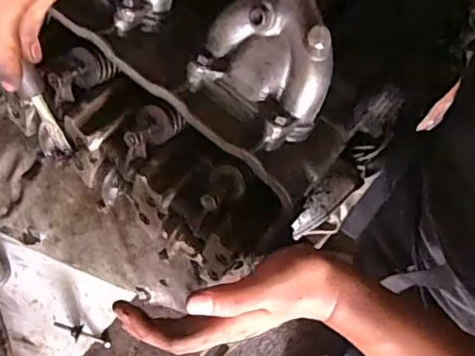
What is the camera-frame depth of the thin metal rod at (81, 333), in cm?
65.4
